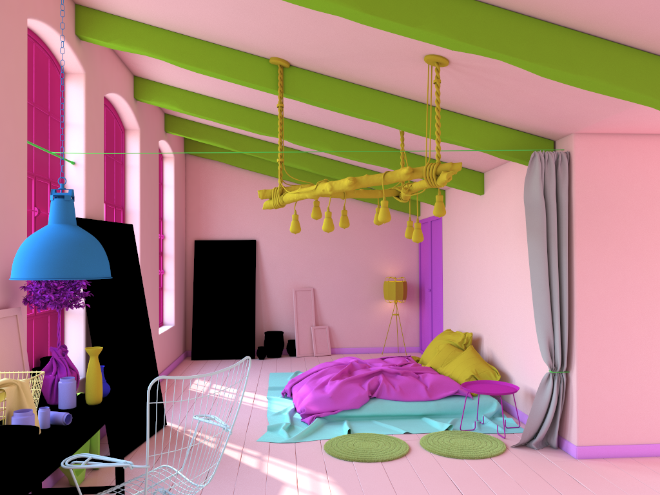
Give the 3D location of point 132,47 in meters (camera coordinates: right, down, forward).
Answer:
(-1.80, -1.88, 5.21)

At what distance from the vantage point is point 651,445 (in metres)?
5.18

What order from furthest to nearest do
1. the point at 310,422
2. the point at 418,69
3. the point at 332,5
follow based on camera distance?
the point at 310,422 > the point at 418,69 > the point at 332,5

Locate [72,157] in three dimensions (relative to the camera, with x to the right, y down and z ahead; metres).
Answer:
(-2.44, -0.92, 5.42)

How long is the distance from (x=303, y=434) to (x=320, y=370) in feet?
5.50

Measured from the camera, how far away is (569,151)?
524 cm

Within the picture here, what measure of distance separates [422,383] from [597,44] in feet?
14.5

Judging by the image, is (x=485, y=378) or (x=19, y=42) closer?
(x=19, y=42)

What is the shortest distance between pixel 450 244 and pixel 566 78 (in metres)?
5.67

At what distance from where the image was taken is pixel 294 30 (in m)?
4.50

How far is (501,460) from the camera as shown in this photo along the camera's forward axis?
16.7 feet

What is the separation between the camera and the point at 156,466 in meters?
5.00

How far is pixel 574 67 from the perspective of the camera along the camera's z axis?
341cm

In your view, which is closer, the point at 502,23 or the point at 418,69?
the point at 502,23

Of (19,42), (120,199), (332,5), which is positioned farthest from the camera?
(120,199)

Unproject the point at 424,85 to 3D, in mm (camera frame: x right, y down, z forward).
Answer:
(817, -1460, 4948)

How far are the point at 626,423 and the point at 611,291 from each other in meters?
1.20

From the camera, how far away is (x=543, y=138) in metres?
5.49

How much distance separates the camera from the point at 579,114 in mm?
4700

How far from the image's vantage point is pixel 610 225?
518cm

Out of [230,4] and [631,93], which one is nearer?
[631,93]

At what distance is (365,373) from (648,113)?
393 centimetres

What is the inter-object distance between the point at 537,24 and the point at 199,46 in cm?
310
